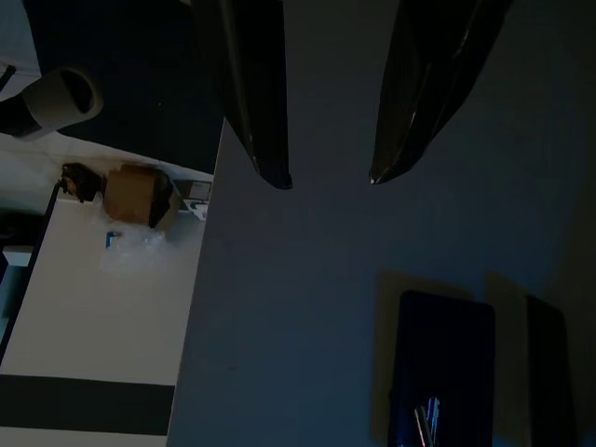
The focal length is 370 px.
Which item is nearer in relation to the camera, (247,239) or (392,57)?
(392,57)

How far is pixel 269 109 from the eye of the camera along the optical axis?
7.8 centimetres

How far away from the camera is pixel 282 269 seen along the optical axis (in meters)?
0.267

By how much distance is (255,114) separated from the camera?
78mm

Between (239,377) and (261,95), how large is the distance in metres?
0.210

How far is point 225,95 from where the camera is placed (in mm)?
76

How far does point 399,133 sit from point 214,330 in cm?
20.4

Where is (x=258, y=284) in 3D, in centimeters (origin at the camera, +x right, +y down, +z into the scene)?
(-2.7, 4.2, 26.3)

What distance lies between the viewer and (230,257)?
26.7cm

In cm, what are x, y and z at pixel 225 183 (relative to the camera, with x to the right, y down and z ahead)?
(-5.5, -3.2, 28.6)

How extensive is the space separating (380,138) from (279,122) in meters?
0.033

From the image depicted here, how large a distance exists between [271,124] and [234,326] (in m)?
0.196

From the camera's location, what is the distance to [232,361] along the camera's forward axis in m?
0.244

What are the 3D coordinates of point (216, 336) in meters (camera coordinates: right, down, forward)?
(-0.054, 0.075, 0.248)

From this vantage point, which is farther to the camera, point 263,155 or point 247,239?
point 247,239

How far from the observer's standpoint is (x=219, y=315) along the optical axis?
253 mm

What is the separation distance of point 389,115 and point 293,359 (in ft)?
0.645

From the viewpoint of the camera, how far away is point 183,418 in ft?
0.753

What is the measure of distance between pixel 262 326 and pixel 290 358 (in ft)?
0.094

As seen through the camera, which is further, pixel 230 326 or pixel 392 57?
pixel 230 326

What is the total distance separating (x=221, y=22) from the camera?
65 millimetres
